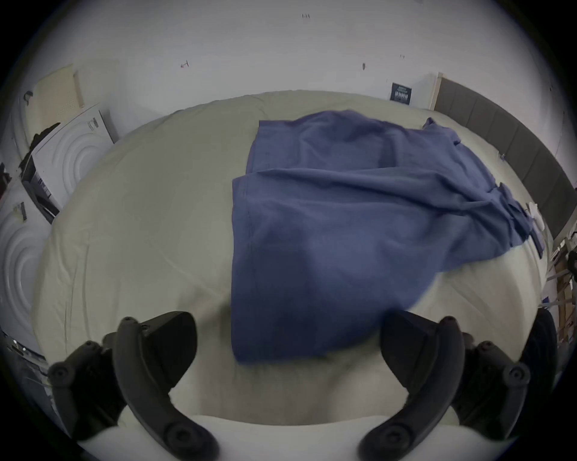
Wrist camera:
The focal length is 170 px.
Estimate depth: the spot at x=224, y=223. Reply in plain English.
Depth: 0.157 m.
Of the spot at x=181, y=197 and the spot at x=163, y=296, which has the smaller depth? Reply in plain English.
The spot at x=163, y=296 is closer to the camera.
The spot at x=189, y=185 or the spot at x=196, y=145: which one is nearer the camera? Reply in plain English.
Looks like the spot at x=189, y=185.
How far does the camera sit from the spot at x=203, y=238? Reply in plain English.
The depth is 0.148 m.
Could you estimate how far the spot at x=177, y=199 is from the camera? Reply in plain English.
Around 0.181 m.
